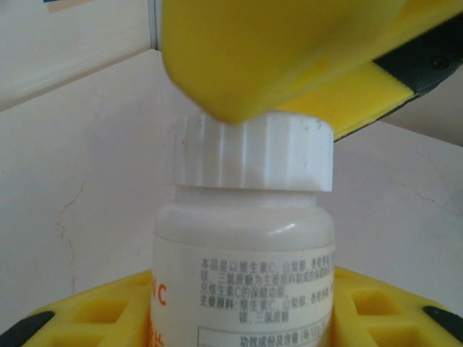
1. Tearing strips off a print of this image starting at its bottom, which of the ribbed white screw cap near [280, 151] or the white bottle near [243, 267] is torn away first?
the white bottle
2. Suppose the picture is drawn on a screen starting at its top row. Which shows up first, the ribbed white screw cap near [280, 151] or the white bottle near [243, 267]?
the ribbed white screw cap
